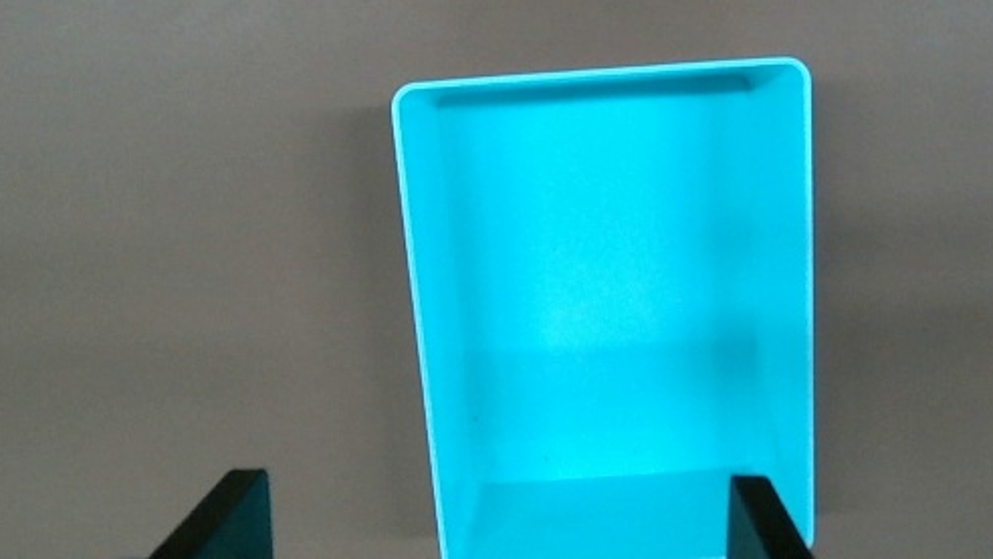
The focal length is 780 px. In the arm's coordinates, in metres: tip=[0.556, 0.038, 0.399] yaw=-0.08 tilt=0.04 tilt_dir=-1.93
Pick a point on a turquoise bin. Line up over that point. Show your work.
Turquoise bin: at (608, 222)
Where the gripper would land: (544, 205)
Offset right in the image: about 0.044 m
Offset up in the image: about -0.013 m
Image right, in the arm's axes = (cos(yaw), sin(yaw)) = (cos(-0.08), sin(-0.08)) = (0.997, -0.080)
Image up, in the arm's axes = (-sin(yaw), cos(yaw)) = (0.080, 0.997)
Move = offset right * image right + offset up * image up = 0.044 * (0.997, -0.080) + (-0.013) * (0.080, 0.997) = (0.043, -0.016) m
New position = tip + move = (0.556, 0.038) + (0.043, -0.016) = (0.599, 0.022) m
Distance to move = sqrt(0.043^2 + (-0.016)^2) = 0.046 m
Lined up already (within 0.02 m)? 0.046 >= 0.02, so no
